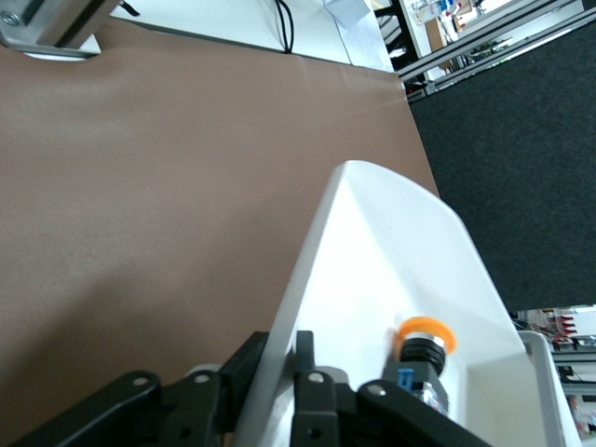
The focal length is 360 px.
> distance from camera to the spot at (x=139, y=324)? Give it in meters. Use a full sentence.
The depth of the spot at (x=139, y=324) is 0.323 meters.
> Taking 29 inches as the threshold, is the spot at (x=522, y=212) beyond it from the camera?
Yep
